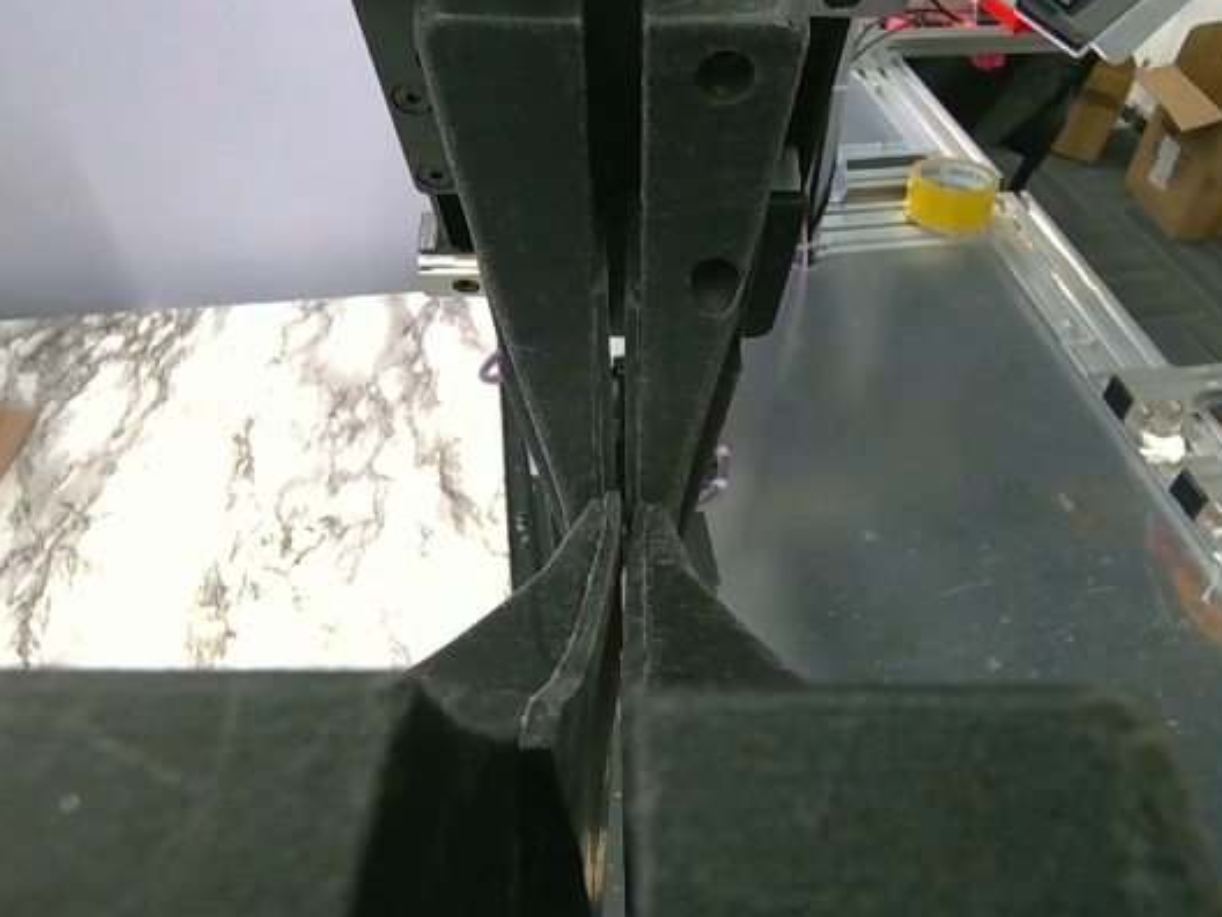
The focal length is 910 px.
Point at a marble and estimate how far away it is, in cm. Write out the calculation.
Position in the image: (253, 482)
Edges: (0, 486), (500, 479)
Size in the image = sqrt((500 - 0)^2 + (486 - 479)^2) = 500 px
True size: about 37.8 cm
Depth = focal length * true size / size in the image = 910 * 37.8 / 500 = 68.8 cm
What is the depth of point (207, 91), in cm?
74.4
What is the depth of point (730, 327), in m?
0.142
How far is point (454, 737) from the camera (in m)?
0.039
